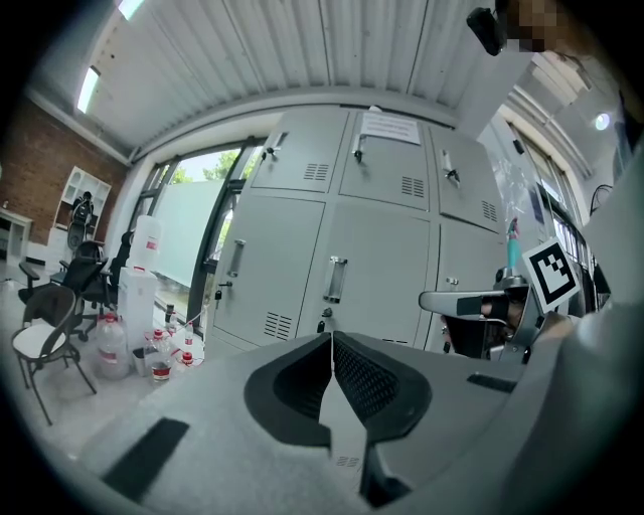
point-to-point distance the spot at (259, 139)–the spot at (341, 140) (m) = 1.68
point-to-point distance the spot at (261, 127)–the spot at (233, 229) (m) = 1.65
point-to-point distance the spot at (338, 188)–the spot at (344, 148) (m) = 0.17
